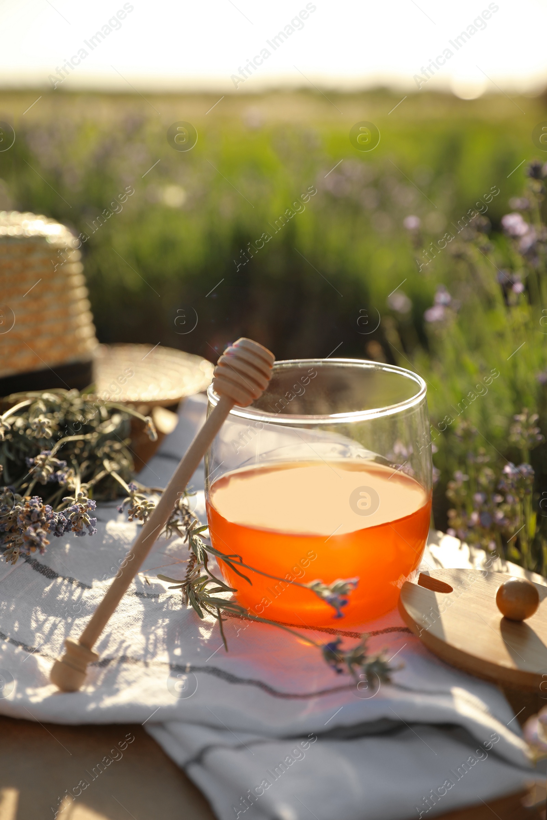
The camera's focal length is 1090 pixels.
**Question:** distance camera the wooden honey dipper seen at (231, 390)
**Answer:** 44.4 centimetres

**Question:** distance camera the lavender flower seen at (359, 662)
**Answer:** 41.0 centimetres

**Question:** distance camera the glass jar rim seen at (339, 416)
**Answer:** 45.0 centimetres

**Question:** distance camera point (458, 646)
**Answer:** 43.2 centimetres

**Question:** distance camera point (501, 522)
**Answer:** 61.6 centimetres

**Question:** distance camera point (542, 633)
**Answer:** 44.3 centimetres

